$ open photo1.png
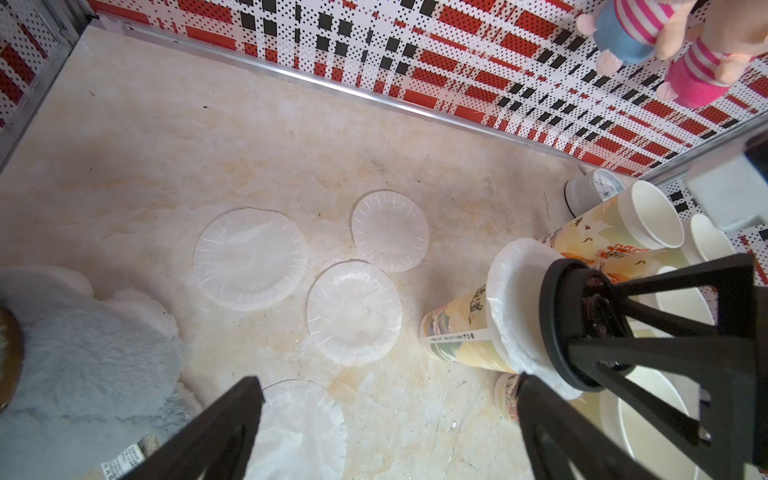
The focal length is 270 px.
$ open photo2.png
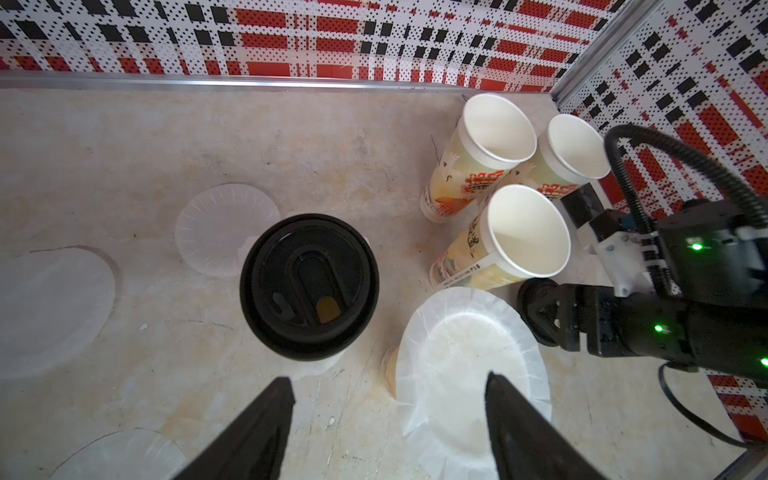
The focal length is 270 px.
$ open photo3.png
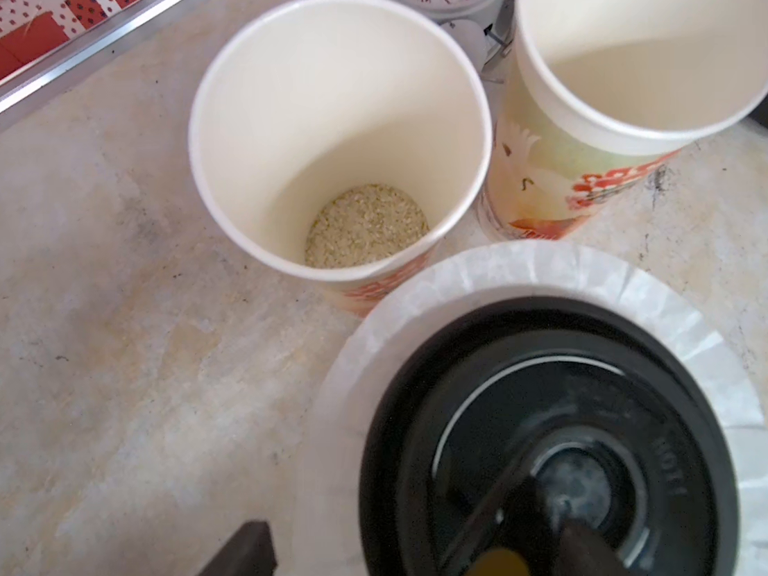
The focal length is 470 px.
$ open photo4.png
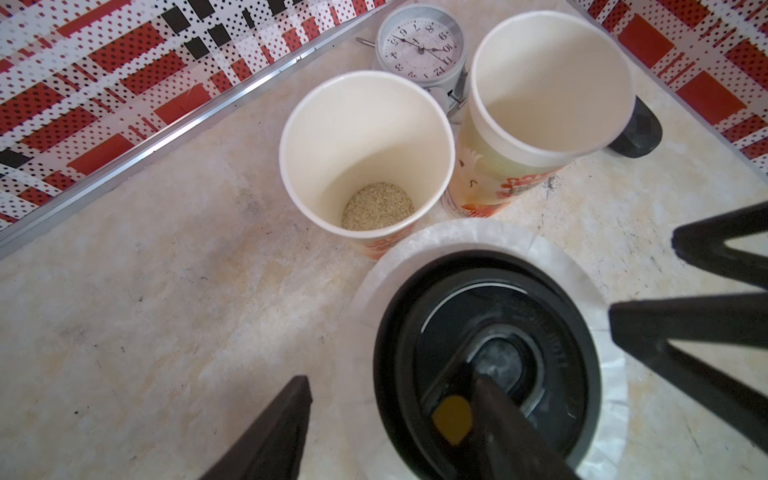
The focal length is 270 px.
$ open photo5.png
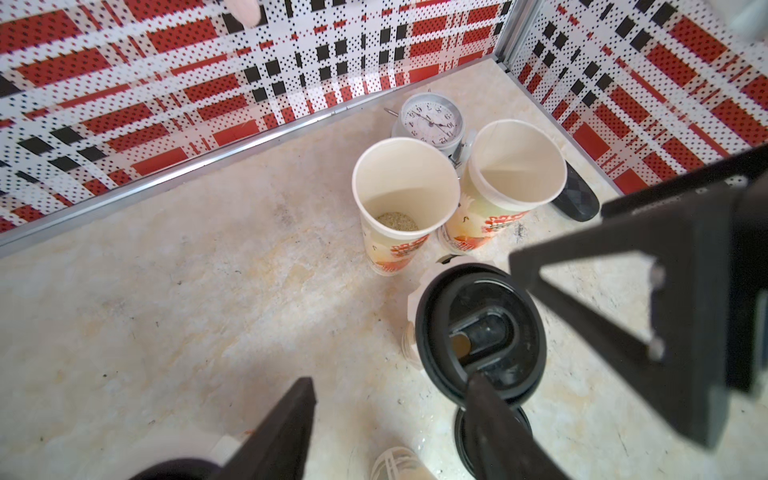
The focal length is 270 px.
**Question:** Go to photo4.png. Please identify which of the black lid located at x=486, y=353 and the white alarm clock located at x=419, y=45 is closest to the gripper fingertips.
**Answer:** the black lid

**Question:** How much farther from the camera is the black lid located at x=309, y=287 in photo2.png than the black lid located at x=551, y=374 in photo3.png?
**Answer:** 2.4 in

